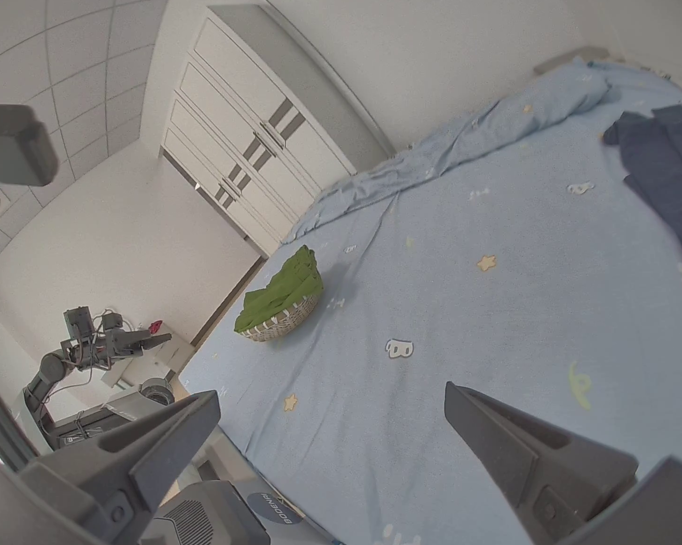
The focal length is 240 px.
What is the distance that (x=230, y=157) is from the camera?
1.813 metres

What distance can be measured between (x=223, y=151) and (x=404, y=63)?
1545 mm

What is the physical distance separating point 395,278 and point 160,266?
3459 mm

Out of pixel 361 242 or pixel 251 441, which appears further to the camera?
pixel 361 242

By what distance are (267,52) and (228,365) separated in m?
1.739

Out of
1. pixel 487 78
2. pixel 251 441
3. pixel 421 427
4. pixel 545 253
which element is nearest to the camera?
pixel 421 427

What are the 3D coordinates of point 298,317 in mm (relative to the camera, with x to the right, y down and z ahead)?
(-102, 108, 574)

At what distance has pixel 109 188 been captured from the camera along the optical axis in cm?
247.6

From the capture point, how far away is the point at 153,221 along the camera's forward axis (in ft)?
9.282

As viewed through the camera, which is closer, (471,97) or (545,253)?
(545,253)

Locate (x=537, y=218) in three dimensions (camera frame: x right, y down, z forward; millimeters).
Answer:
(339, -93, 350)

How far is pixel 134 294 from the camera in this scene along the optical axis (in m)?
2.555

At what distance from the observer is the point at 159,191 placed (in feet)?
9.557

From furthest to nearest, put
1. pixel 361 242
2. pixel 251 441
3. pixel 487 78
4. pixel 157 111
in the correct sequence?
pixel 157 111 > pixel 487 78 > pixel 361 242 > pixel 251 441

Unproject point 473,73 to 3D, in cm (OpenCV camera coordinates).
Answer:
(83.8, -122.0, 114.2)

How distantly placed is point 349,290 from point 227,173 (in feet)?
6.459

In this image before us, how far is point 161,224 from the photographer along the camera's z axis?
289.2cm

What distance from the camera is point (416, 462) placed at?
0.724ft

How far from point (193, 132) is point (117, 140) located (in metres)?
2.113

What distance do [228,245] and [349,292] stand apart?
11.129 feet

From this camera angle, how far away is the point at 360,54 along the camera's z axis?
4.335 ft

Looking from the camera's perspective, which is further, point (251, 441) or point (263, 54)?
point (263, 54)

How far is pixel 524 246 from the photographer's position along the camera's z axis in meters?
0.335
